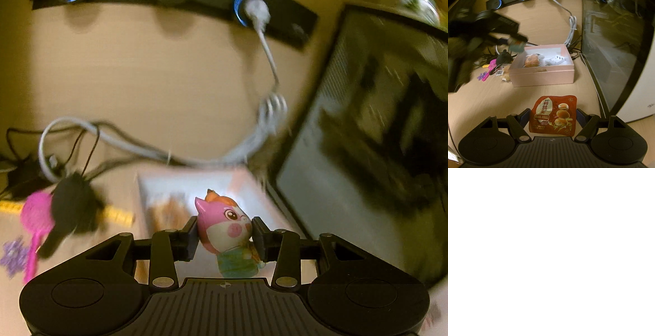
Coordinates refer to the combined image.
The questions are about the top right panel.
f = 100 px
Between the wrapped pastry at pixel (531, 60) and the red quail egg packet at pixel (553, 114), which is nearer the lens? -> The red quail egg packet.
What's the actual width across the red quail egg packet at pixel (553, 114)? Spell it out. -> Six centimetres.
The wrapped bun at pixel (505, 72) — depth? Spell it out. -> Thirty-one centimetres.
